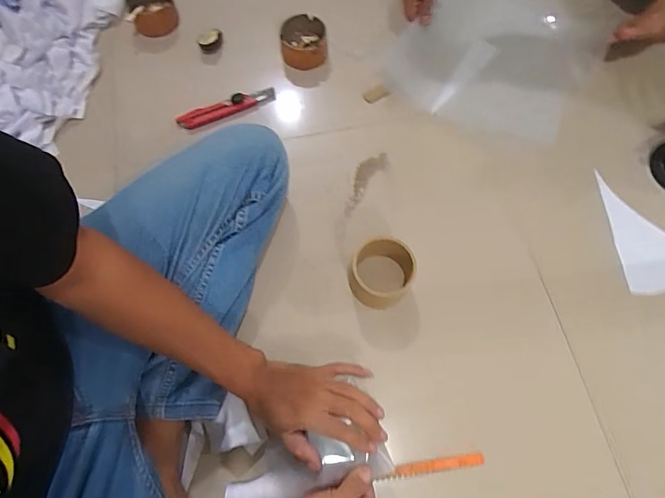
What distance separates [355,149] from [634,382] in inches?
20.41

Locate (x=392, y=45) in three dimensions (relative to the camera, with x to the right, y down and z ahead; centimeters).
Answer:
(10.7, -36.5, 79.9)

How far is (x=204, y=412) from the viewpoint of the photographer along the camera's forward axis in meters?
0.541

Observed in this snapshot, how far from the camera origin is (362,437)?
1.683 ft

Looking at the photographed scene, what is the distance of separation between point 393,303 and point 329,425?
0.639ft

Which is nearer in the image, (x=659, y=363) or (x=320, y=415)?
(x=320, y=415)

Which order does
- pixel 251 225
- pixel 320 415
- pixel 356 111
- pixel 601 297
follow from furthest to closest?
pixel 356 111 > pixel 601 297 > pixel 251 225 > pixel 320 415

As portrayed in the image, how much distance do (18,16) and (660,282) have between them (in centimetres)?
114.8

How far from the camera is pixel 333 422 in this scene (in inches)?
20.30

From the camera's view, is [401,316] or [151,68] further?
[151,68]

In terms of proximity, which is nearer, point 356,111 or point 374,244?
point 374,244

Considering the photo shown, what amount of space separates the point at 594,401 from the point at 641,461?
0.263ft

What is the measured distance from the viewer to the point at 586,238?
0.661 meters

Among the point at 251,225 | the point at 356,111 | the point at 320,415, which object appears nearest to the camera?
the point at 320,415

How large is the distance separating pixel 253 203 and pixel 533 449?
0.474 meters

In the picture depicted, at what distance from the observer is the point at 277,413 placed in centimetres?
51.9

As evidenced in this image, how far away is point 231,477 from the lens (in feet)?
1.810

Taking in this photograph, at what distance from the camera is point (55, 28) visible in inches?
32.00

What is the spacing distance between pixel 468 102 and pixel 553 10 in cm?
29.0

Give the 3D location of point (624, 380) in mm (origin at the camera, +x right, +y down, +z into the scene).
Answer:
(391, 176, 597)

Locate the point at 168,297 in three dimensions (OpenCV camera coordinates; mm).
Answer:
(-172, 51, 468)

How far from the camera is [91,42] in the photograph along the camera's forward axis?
813mm

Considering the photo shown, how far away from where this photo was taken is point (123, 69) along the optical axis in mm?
801
